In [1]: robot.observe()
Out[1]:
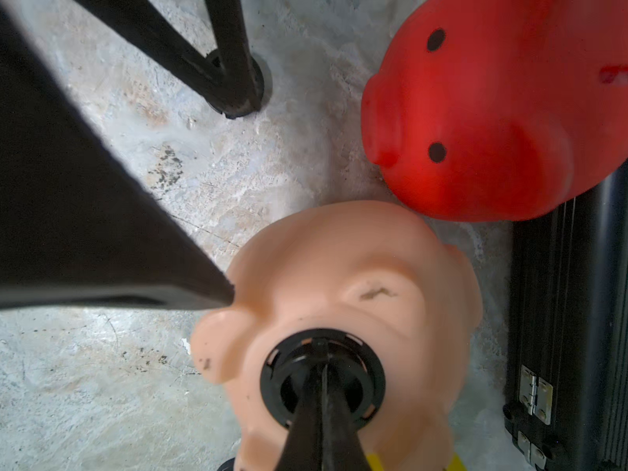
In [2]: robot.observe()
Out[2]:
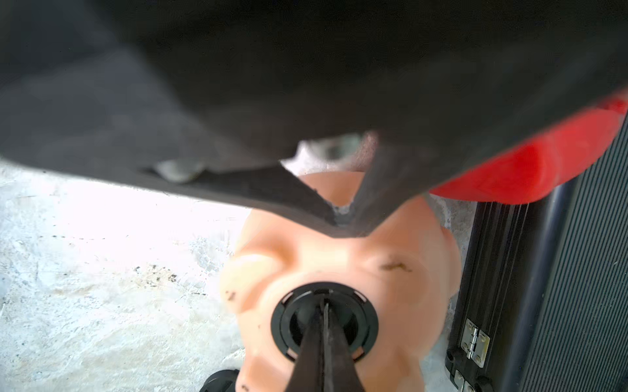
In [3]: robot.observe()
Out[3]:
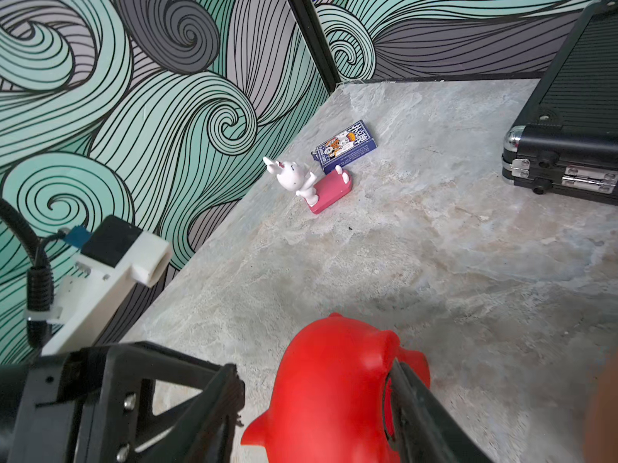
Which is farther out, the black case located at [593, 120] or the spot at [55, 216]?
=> The spot at [55, 216]
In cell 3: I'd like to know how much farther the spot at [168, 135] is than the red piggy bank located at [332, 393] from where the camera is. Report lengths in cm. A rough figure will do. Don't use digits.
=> Thirty-one centimetres
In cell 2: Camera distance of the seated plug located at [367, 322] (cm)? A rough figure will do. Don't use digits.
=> Nine centimetres
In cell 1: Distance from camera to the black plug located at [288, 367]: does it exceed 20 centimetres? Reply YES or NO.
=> NO
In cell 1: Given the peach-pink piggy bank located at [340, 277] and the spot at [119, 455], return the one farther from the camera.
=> The spot at [119, 455]
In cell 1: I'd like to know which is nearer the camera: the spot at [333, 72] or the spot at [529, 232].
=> The spot at [333, 72]
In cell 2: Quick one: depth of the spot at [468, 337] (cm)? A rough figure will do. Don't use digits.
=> Twenty-one centimetres
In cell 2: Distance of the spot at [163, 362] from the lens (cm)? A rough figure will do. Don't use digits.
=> Eighteen centimetres
